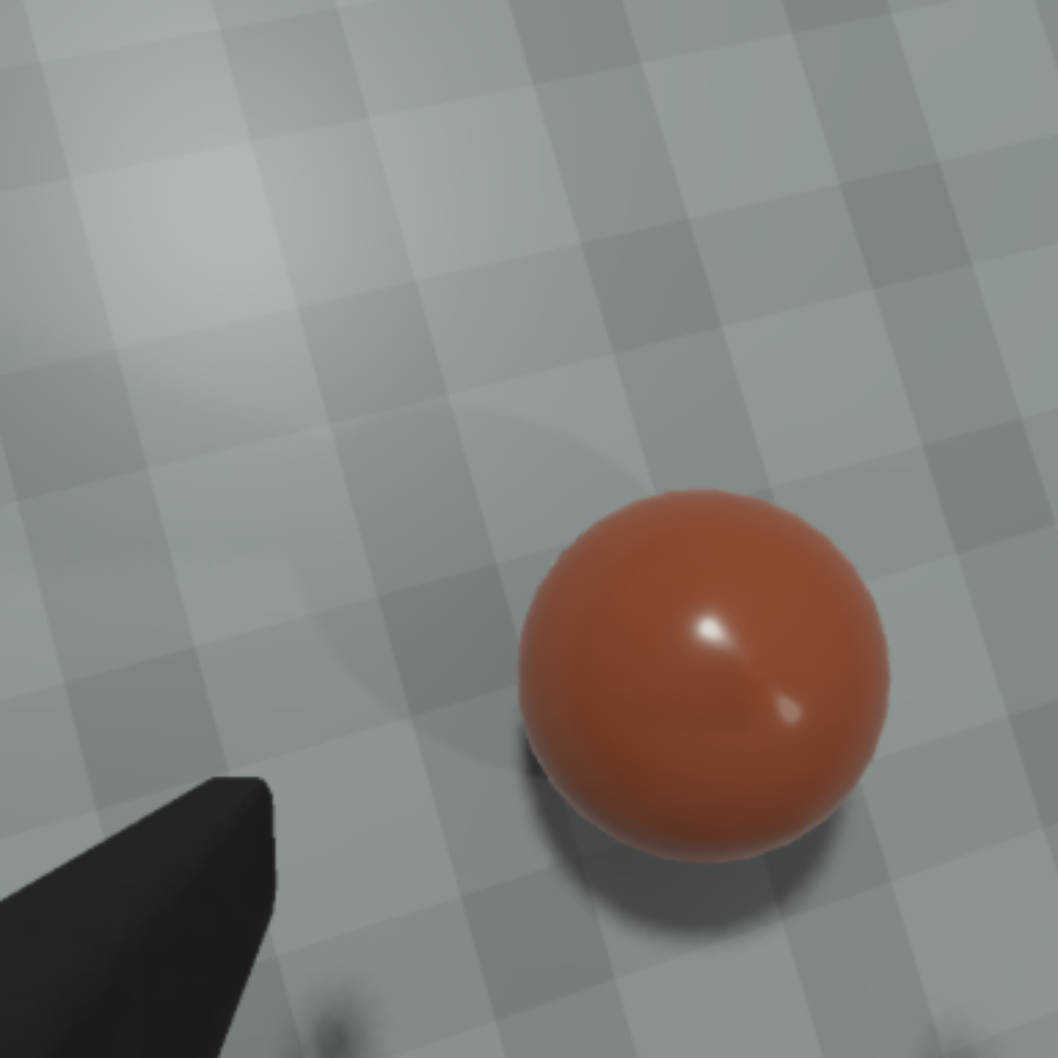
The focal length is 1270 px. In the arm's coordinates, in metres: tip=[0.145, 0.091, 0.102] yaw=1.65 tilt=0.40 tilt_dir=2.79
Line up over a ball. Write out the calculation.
Ball: at (703, 676)
Spot straight below the gripper: (615, 810)
Error right in the image ≈ 0.006 m
Error up in the image ≈ 0.014 m
Image right, in the arm's axes = (cos(yaw), sin(yaw)) = (cos(1.65), sin(1.65)) = (-0.079, 0.997)
Image up, in the arm's axes = (-sin(yaw), cos(yaw)) = (-0.997, -0.079)
Move = error right × image right + error up × image up = 0.006 × (-0.079, 0.997) + 0.014 × (-0.997, -0.079) = (-0.014, 0.005) m
Target = tip + move = (0.145, 0.091) + (-0.014, 0.005) = (0.131, 0.096) m
Length of the move = √((-0.014)² + 0.005²) = 0.015 m
Lined up before moving (within 0.02 m)? 0.015 < 0.02, so yes
